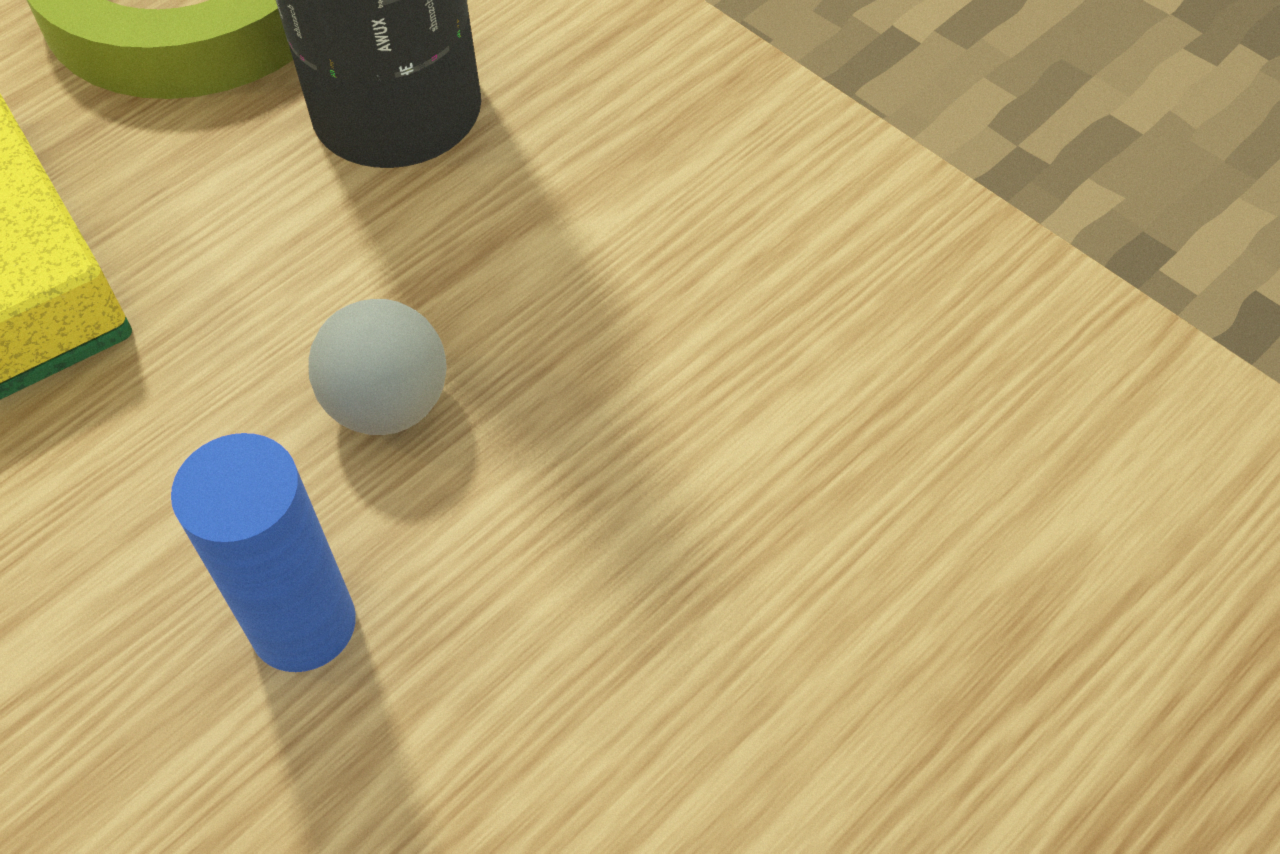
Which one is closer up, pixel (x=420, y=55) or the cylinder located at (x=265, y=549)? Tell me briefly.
The cylinder located at (x=265, y=549) sits closer.
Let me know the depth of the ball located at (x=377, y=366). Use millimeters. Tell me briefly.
I'd estimate 408 millimeters.
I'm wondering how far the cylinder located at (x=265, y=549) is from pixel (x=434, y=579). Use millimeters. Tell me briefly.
approx 78 millimeters
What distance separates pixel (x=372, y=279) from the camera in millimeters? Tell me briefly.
The camera is 470 millimeters from pixel (x=372, y=279).
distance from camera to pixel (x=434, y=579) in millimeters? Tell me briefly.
412 millimeters from the camera.
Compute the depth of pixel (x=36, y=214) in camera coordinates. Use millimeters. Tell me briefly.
Somewhere near 444 millimeters.
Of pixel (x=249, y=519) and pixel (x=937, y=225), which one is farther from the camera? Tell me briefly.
Pixel (x=937, y=225) is further.
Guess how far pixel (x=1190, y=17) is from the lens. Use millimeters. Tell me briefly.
1751 millimeters.
